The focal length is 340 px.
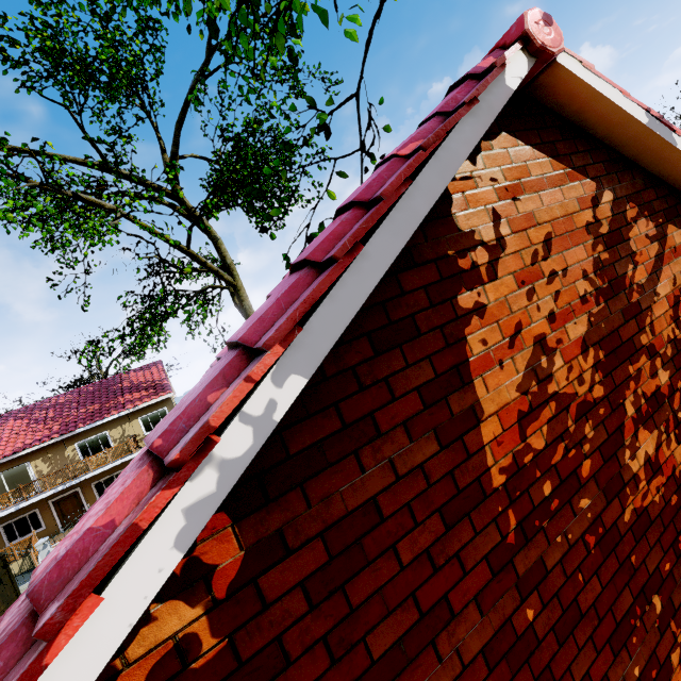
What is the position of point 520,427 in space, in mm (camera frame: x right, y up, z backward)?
(1135, -546, -2143)

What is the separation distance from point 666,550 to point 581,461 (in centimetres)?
113

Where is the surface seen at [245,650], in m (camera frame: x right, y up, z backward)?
(-0.37, -1.22, -1.33)

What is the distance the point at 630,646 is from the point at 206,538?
9.39 ft

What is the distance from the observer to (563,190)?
9.08 feet

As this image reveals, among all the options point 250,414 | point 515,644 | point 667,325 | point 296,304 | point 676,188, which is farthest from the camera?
point 676,188

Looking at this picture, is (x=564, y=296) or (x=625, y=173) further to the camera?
(x=625, y=173)

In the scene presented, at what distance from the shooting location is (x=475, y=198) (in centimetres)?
231

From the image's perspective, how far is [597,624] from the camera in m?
2.14

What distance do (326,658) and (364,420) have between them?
1.00 m

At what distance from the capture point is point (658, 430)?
278cm

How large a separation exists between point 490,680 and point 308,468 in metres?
1.51

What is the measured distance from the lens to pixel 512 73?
2211mm

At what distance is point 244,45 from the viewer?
4.45 meters

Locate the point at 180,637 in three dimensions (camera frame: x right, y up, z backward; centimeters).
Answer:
(-59, -110, -126)

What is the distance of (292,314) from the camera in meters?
1.32

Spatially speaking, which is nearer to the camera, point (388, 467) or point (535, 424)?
point (388, 467)

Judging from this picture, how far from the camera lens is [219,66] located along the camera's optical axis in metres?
20.5

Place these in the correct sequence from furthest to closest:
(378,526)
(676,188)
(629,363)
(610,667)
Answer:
1. (676,188)
2. (629,363)
3. (610,667)
4. (378,526)

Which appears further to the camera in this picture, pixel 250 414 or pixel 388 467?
pixel 388 467

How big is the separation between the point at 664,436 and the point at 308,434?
3088 mm

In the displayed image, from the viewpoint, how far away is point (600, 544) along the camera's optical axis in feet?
7.46

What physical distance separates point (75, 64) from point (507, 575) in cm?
2305
